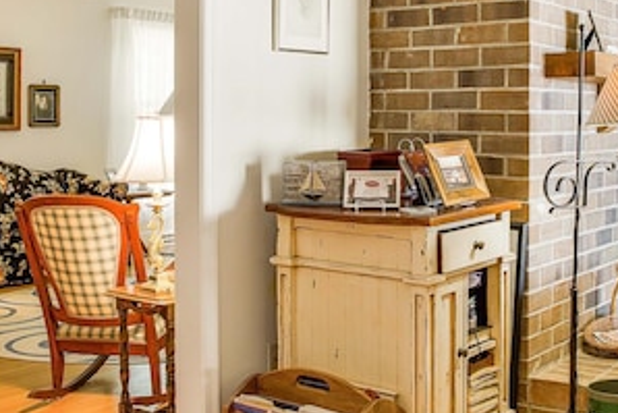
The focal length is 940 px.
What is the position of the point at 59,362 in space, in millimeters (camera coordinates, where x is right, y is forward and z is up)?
(-1074, 4342, -667)

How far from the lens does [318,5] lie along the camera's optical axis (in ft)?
11.4

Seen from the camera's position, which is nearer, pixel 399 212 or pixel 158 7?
pixel 399 212

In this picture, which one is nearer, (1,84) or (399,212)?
(399,212)

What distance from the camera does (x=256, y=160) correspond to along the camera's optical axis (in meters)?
3.31

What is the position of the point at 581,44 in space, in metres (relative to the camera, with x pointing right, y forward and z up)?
(0.98, 3.24, 0.58)

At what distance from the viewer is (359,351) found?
10.1 ft

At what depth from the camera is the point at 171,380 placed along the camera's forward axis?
3.46 metres

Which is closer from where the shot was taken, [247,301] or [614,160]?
[247,301]

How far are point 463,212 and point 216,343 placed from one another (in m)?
0.95

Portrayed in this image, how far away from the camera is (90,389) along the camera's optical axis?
4.46 m

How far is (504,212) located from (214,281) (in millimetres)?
1006

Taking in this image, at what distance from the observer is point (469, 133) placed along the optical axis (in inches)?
137

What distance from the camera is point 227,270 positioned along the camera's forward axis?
10.7 ft

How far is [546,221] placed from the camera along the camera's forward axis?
3490 mm

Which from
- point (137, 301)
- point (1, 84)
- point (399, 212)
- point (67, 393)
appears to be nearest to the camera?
point (399, 212)

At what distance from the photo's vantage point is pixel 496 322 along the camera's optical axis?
10.6ft

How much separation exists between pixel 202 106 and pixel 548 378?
1579 millimetres

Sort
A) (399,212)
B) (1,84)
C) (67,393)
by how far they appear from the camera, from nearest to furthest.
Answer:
(399,212) → (67,393) → (1,84)

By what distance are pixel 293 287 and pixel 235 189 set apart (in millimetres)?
386

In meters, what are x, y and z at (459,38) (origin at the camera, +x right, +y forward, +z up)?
(0.57, 3.49, 0.64)

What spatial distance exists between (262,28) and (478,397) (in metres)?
1.46

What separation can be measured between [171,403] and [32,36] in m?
5.51
